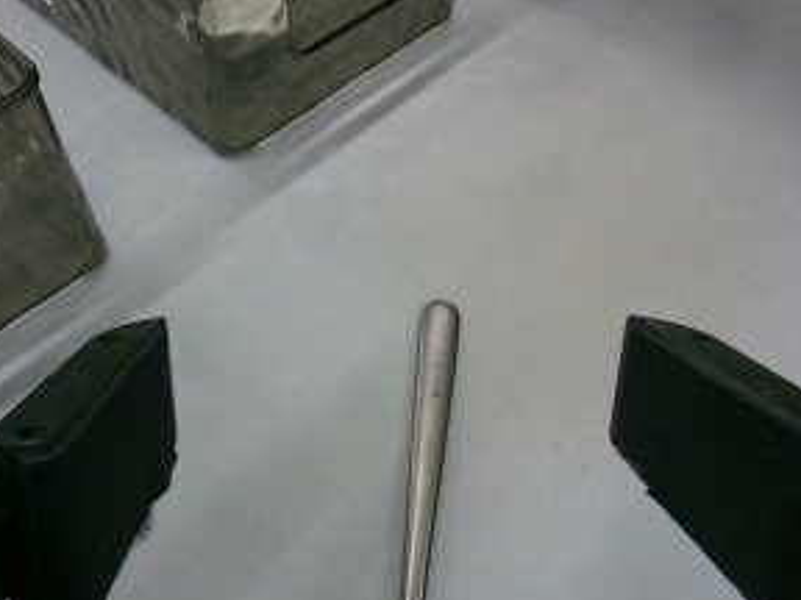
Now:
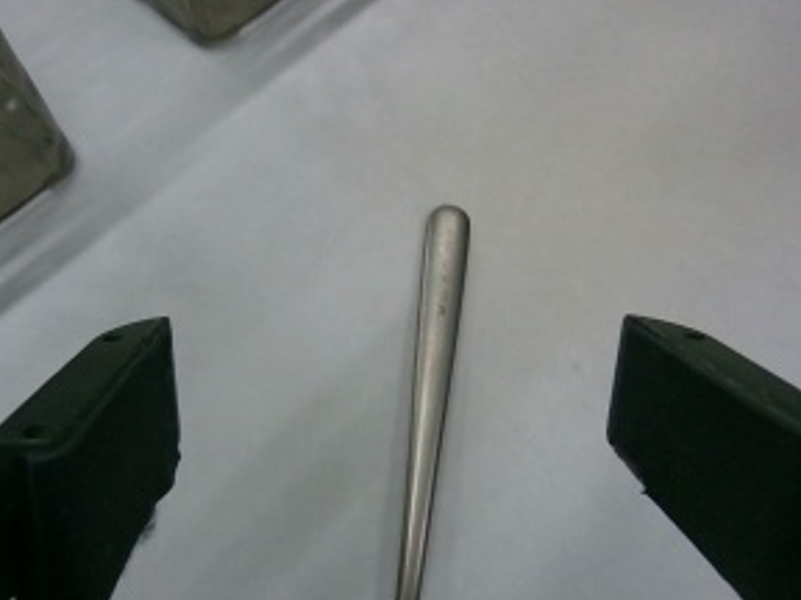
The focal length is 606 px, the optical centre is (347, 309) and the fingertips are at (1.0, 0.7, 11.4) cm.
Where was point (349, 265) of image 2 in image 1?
[351, 351]
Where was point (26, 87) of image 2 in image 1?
[76, 192]
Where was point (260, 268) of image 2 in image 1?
[270, 352]
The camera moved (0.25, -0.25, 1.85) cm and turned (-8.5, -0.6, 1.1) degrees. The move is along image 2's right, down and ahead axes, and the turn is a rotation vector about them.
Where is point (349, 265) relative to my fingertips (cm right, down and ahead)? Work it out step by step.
In image 1: (351, 351)
Lens distortion: small
Without the rotation = (351, 351) rotated by (8.5, 0.6, -1.1) degrees = (357, 261)
Disparity in x = 357 − 349 = 8 px, too small to triangulate
Depth by eye ≈ 18.2 cm
Right of the camera = (x − centre x) × depth ÷ focal length = (349 − 347) × 18.2 ÷ 606 = 0.1 cm
Down from the camera = (y − centre y) × depth ÷ focal length = (265 − 309) × 18.2 ÷ 606 = -1.3 cm
From the fingertips = (right, down, depth) − fingertips = (0.1, -1.3, 18.2) − (1.0, 0.7, 11.4) = (-0.9, -2.0, 6.8) cm
Between the fingers? no
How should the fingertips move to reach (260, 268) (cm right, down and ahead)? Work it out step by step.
In image 1: (270, 352)
Lens distortion: small
Without the rotation = (270, 352) rotated by (8.5, 0.6, -1.1) degrees = (276, 263)
Disparity in x = 276 − 260 = 16 px
Pixels from centre = 276 − 347 = -71 px
Depth = (focal length × move right − pixels from centre × move ahead) ÷ disparity = (606 × 0.25 − (-71) × 1.85) ÷ 16 = (151.5 − (-131.35)) ÷ 16 = 282.85 ÷ 16 = 17.7 cm
Right of the camera = (x − centre x) × depth ÷ focal length = (260 − 347) × 17.7 ÷ 606 = -2.5 cm
Down from the camera = (y − centre y) × depth ÷ focal length = (268 − 309) × 17.7 ÷ 606 = -1.2 cm
From the fingertips = (right, down, depth) − fingertips = (-2.5, -1.2, 17.7) − (1.0, 0.7, 11.4) = (-3.5, -1.9, 6.3) cm
Between the fingers? no
